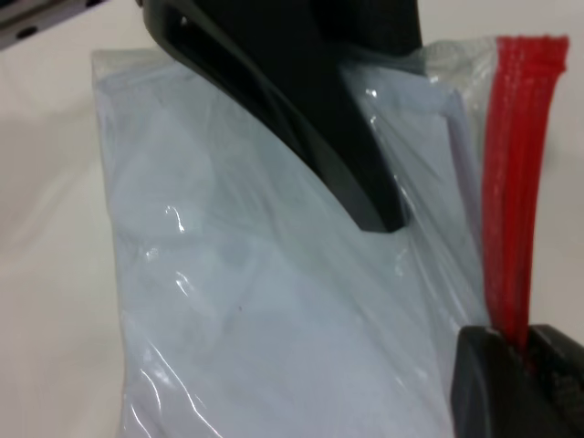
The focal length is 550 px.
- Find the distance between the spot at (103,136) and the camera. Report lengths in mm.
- 344 millimetres
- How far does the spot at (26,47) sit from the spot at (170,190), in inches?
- 6.6 inches
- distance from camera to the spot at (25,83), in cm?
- 37.6 centimetres
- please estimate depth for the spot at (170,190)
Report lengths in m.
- 0.318 metres
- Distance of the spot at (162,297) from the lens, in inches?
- 11.7 inches
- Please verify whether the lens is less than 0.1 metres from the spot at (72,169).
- no
